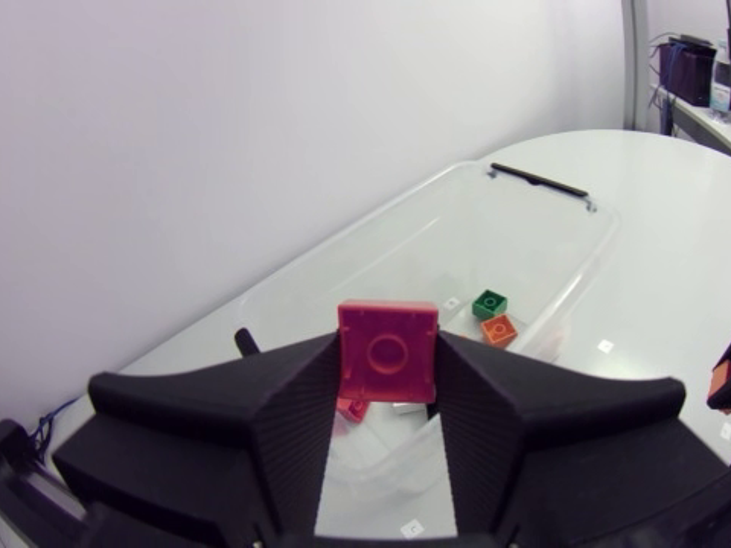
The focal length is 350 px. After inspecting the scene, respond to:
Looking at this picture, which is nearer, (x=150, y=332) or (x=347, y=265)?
(x=347, y=265)

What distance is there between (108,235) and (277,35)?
15.57 inches

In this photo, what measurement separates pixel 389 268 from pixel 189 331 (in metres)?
0.41

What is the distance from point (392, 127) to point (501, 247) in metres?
0.35

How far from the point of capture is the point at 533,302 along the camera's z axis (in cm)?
36.4

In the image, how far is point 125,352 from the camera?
0.51 metres

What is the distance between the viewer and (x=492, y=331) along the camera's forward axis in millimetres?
362

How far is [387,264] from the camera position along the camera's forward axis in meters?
0.33

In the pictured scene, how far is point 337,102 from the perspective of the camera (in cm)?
51.6

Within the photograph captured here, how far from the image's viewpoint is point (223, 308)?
1.855ft

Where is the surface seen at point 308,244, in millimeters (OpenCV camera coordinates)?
(-104, -53, 618)

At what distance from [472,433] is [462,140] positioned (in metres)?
0.72

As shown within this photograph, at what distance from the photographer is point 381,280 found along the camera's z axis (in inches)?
13.16

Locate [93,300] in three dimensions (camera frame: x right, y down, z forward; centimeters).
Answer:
(-45.5, 5.4, 44.5)

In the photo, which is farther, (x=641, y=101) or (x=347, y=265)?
(x=641, y=101)

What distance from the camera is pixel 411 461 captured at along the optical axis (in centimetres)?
14.9

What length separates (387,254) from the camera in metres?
0.33

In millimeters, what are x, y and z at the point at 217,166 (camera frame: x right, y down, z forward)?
(-227, -158, 470)

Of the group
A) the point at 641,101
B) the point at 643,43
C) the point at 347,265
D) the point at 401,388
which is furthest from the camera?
the point at 641,101

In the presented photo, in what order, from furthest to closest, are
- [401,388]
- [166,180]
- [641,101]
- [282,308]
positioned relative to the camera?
[641,101], [166,180], [282,308], [401,388]

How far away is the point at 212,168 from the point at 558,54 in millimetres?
913

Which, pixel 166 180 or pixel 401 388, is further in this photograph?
pixel 166 180

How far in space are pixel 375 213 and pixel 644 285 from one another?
14.56 inches
